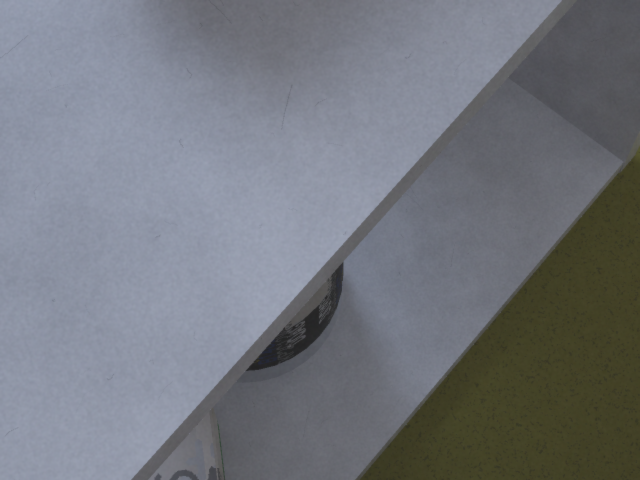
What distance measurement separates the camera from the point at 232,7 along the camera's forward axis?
0.896ft

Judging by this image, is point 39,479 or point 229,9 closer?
point 39,479

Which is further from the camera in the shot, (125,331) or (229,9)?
(229,9)

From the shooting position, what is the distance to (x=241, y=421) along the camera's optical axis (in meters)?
0.496

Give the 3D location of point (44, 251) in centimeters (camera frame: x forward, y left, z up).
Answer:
(25.6, 4.9, -0.2)

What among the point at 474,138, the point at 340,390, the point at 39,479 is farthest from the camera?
the point at 474,138

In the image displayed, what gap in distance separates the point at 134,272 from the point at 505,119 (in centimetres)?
30.3

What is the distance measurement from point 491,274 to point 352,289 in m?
0.050

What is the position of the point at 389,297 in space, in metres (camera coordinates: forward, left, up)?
(0.511, -0.024, -0.020)

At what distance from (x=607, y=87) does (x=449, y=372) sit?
0.370ft

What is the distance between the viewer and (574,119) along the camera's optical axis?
53.1 cm

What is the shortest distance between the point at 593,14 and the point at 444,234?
9.8cm

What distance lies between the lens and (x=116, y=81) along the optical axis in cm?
26.8

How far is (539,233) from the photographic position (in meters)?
0.520

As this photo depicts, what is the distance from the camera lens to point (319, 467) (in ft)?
1.608

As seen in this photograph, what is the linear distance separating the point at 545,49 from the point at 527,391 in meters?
0.120

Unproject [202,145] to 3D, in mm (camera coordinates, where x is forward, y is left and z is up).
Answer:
(263, 21, 17)

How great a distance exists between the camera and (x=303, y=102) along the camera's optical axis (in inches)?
10.47

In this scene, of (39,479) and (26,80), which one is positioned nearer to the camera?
(39,479)

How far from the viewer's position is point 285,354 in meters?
0.481

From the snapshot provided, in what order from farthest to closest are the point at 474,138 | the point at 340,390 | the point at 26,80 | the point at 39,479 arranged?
1. the point at 474,138
2. the point at 340,390
3. the point at 26,80
4. the point at 39,479

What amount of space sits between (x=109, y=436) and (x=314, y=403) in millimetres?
257

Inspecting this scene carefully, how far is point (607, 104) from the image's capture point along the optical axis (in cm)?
50.5
